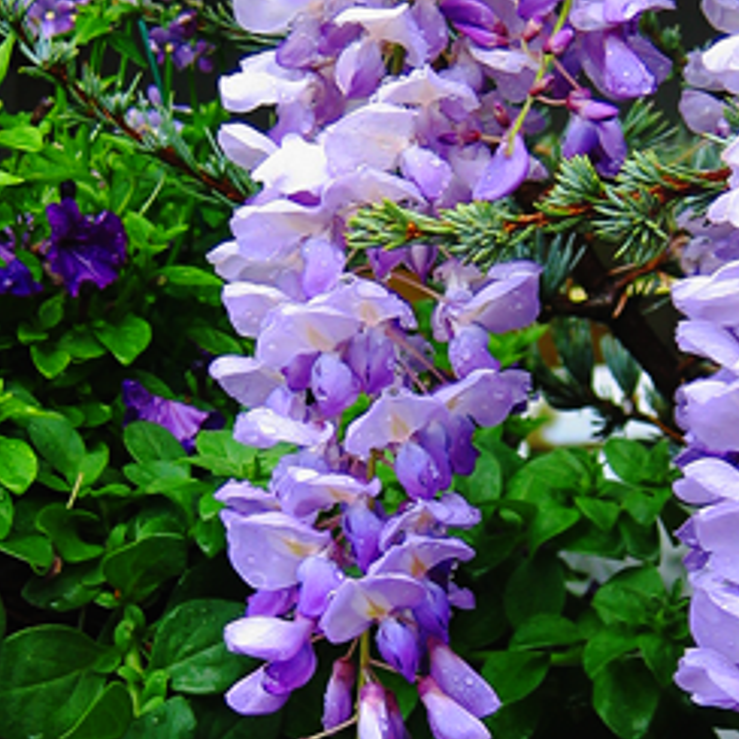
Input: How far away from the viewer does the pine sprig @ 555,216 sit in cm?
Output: 61.6cm
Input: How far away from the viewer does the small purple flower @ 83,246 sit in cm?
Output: 77.7cm
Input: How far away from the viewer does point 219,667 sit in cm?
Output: 70.9cm
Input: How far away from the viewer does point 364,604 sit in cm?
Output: 58.2cm
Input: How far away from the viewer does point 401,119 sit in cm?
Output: 57.9cm
